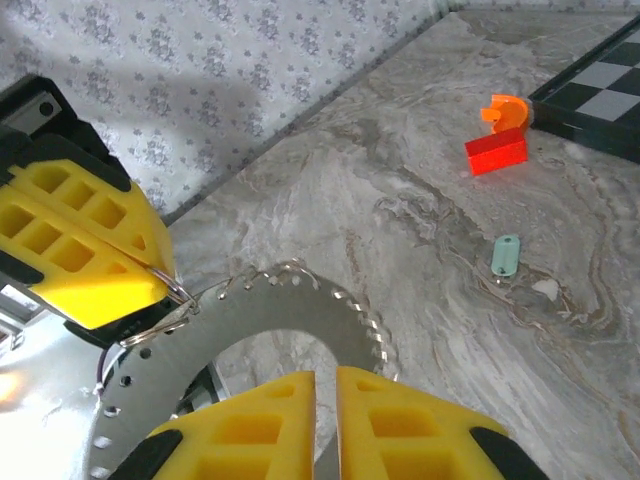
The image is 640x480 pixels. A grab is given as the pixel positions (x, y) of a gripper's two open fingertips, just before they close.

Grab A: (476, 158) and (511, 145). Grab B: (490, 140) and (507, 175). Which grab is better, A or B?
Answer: B

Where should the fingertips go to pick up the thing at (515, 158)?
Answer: [[462, 162], [527, 141]]

